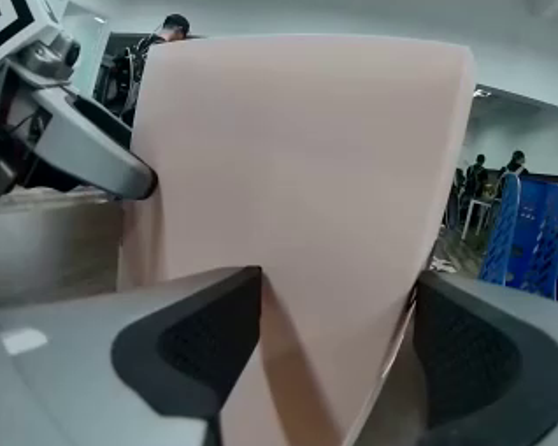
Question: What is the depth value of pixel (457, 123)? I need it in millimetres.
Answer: Around 68 mm.

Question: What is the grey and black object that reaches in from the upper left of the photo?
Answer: It looks like part of a robot arm or gripper.

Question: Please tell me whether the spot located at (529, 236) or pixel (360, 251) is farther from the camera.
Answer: The spot located at (529, 236).

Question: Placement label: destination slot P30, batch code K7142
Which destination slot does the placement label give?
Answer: The destination slot is P30.

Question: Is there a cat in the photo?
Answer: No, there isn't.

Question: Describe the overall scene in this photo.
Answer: A wrist or gripper camera looks between two grey jaws with black pads at a large, plain, pale pinkish panel that fills the middle of the view. Behind it is an indoor room with light walls, where a few people in dark clothing can be seen in the background. Blue items stand at the right, and another piece of robotic equipment reaches in from the left.

